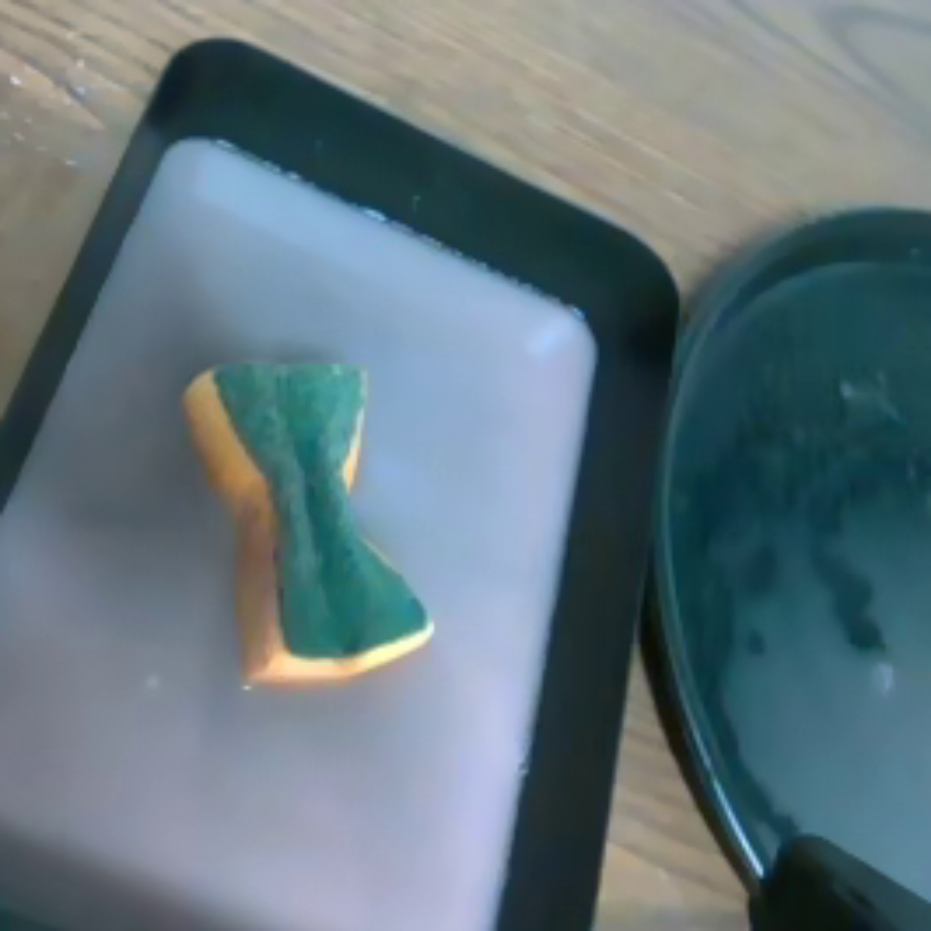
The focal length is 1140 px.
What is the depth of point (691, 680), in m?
0.356
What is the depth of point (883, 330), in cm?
46.3
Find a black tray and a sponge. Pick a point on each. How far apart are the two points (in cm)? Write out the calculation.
Black tray: at (239, 99), depth ≈ 36.7 cm
Sponge: at (334, 617), depth ≈ 30.6 cm
Difference across the image ≈ 16.3 cm
Depth difference = 36.7 - 30.6 = 6.1 cm
Total distance = √(difference across the image² + depth difference²) = √(16.3² + 6.1²) = 17.4 cm
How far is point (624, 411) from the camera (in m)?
0.381
